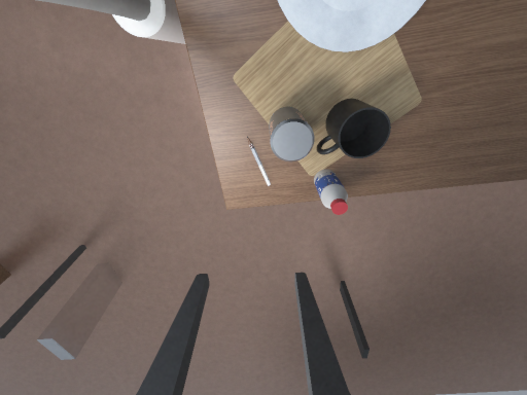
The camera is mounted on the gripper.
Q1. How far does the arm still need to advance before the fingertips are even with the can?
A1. 0.292 meters along the approach axis.

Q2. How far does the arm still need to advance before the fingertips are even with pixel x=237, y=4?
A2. 0.399 meters along the approach axis.

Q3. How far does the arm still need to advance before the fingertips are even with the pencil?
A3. 0.396 meters along the approach axis.

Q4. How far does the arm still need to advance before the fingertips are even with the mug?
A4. 0.401 meters along the approach axis.

